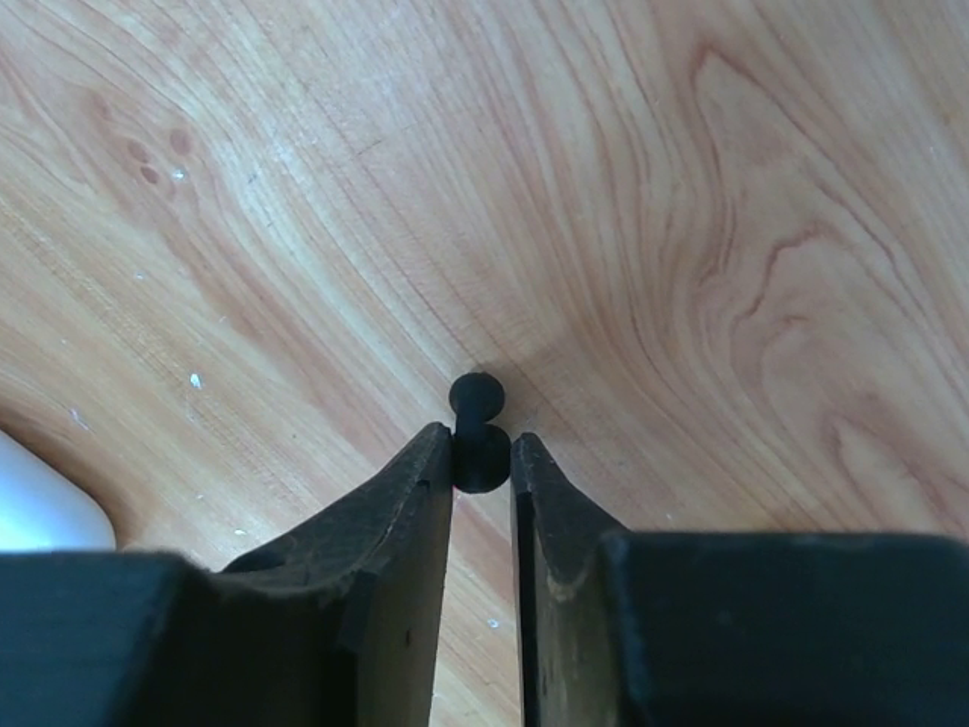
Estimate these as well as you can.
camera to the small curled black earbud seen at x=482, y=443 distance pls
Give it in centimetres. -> 14.7
